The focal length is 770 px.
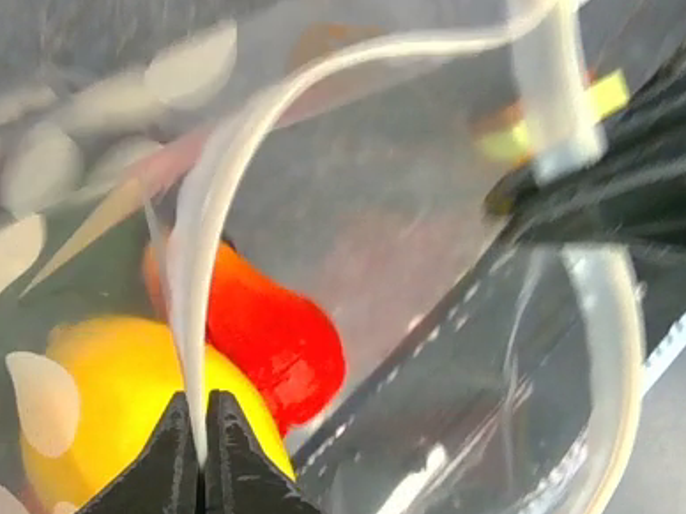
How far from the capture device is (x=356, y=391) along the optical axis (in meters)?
0.40

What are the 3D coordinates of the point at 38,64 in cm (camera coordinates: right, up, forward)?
(-14.0, 8.9, 33.7)

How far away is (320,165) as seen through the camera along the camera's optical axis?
400 mm

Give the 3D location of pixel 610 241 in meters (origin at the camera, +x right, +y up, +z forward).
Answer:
(0.059, 0.003, 0.186)

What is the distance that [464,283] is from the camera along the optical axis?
43.6 centimetres

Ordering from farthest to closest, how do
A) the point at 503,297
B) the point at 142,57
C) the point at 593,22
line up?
the point at 593,22 → the point at 503,297 → the point at 142,57

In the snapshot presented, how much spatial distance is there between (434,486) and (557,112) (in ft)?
0.97

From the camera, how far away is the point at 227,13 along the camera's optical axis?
0.38 m

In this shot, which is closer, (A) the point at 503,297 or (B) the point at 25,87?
(B) the point at 25,87

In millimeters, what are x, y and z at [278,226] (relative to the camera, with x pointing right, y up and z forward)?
(-34, 15, 387)

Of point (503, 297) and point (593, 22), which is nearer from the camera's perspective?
point (503, 297)

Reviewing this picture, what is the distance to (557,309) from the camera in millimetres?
461

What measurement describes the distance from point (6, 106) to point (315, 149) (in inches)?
6.05

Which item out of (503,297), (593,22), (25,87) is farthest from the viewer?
(593,22)

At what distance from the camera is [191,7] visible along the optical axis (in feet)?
1.22

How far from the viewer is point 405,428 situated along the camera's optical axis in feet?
1.36

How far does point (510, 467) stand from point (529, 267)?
0.11 metres

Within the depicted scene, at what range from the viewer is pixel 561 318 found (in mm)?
462

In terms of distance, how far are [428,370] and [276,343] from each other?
0.20m

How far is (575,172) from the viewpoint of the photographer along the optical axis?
0.552 feet

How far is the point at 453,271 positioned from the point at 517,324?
50 mm

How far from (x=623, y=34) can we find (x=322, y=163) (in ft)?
0.71
